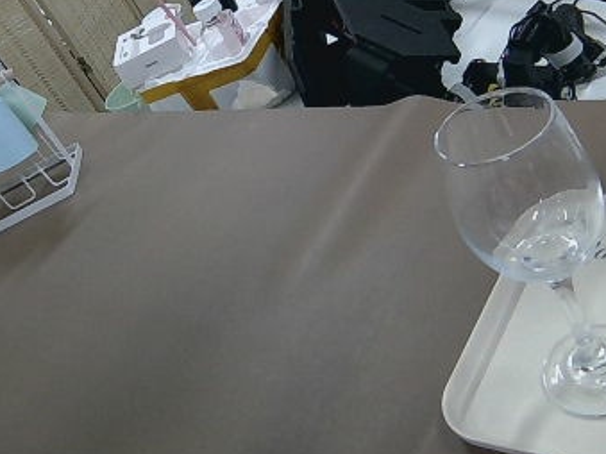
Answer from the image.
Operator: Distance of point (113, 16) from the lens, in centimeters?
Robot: ~215.1 centimeters
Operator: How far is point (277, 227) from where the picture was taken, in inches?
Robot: ~32.2 inches
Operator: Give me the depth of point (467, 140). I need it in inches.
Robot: ~17.7 inches
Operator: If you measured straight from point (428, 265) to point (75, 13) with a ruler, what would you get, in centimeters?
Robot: ~157.5 centimeters
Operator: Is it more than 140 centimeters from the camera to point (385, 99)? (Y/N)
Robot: N
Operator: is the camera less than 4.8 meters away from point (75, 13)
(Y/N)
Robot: Y
